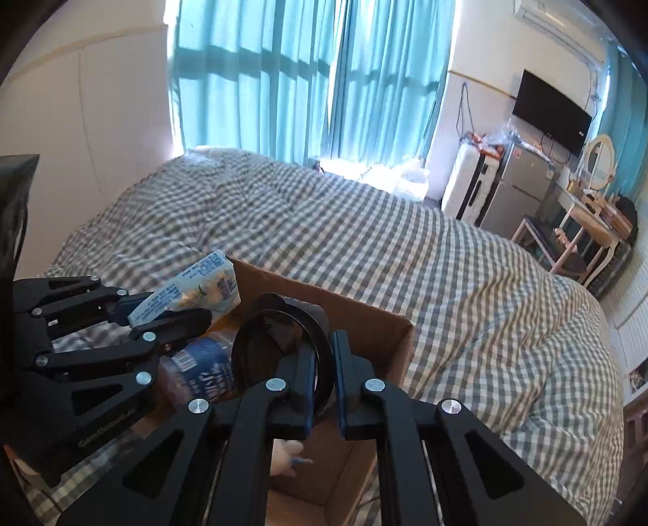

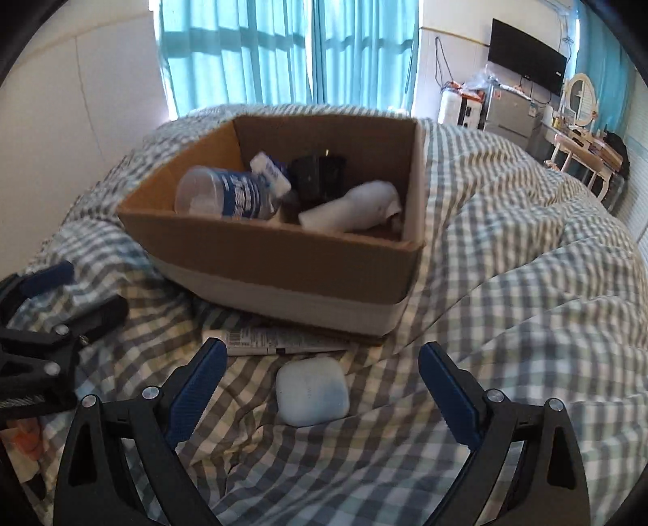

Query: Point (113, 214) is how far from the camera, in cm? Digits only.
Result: 19.9
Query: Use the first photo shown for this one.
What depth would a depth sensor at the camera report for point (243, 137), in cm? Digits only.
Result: 113.8
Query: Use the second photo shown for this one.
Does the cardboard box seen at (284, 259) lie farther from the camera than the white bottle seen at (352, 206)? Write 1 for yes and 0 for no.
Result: 0
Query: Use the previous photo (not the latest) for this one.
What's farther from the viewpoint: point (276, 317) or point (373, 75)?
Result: point (373, 75)
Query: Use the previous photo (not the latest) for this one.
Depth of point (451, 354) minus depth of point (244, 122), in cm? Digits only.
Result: -81.0
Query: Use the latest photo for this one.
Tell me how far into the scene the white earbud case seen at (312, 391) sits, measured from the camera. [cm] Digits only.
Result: 15.1
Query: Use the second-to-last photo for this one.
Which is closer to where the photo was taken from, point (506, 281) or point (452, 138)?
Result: point (506, 281)
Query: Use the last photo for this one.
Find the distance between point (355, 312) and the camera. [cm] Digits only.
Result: 14.4
